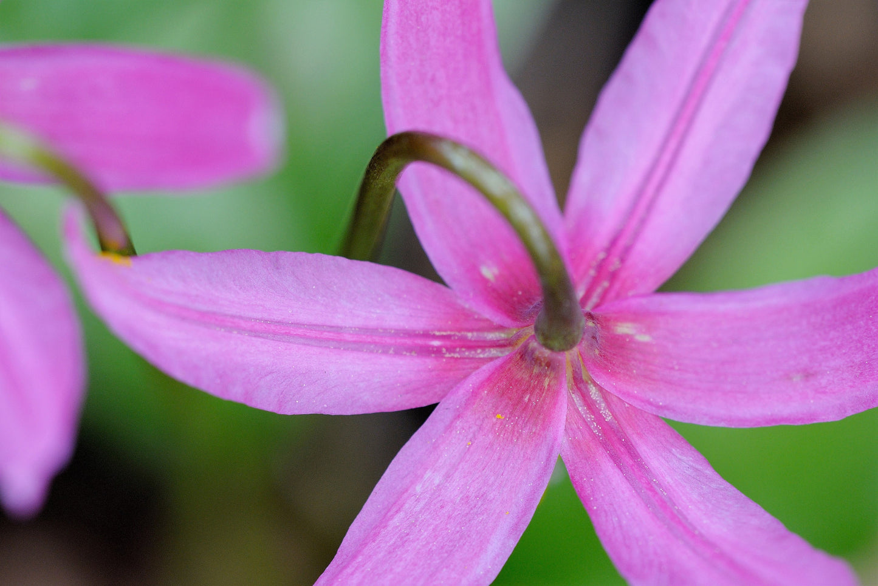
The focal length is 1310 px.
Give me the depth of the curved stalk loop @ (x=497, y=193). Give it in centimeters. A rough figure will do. 9 cm
